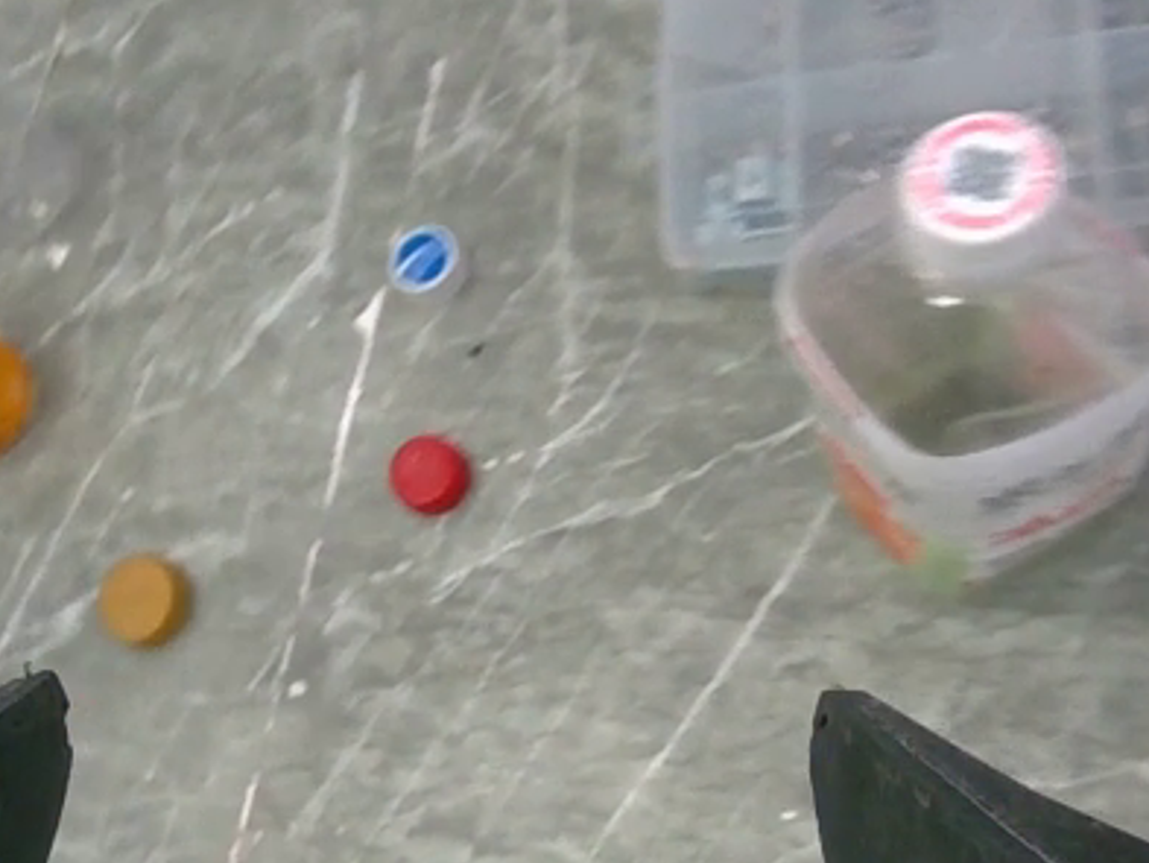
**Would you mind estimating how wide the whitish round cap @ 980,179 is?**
roughly 3.0 centimetres

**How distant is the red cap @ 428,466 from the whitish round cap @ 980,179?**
roughly 29.6 centimetres

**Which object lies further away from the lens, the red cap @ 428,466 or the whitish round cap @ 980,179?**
the red cap

